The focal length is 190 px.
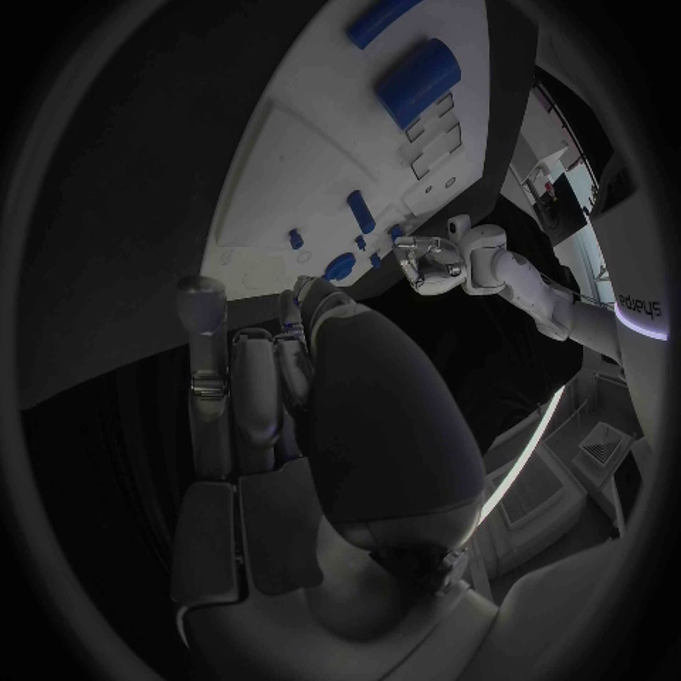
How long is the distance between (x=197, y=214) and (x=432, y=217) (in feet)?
1.412

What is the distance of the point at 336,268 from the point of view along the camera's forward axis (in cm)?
33.6

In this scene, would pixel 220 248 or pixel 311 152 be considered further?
pixel 220 248

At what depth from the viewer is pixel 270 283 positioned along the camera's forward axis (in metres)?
0.279

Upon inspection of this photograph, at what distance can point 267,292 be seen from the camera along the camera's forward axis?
30.2 cm

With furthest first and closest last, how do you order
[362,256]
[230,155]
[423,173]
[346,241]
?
1. [362,256]
2. [346,241]
3. [423,173]
4. [230,155]

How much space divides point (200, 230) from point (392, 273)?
615mm

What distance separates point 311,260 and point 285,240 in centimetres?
9.8

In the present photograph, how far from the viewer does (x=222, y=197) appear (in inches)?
4.91

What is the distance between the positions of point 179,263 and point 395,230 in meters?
0.323

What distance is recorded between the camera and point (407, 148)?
0.152 metres

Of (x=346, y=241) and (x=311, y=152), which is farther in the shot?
(x=346, y=241)

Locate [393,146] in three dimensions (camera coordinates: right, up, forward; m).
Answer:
(0.061, 0.160, 0.153)

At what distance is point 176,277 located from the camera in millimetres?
163

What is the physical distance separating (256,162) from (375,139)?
0.369 ft

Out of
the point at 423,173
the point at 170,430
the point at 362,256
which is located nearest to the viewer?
the point at 423,173

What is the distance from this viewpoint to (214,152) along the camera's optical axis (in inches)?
3.73

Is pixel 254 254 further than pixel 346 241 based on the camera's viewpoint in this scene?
No

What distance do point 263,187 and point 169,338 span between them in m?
0.264

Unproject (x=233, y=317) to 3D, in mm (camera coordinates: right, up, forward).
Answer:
(-185, 33, 316)

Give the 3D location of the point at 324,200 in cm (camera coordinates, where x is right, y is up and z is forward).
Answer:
(-1.1, 11.0, 16.9)

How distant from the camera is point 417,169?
0.552ft

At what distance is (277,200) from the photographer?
14.1 centimetres
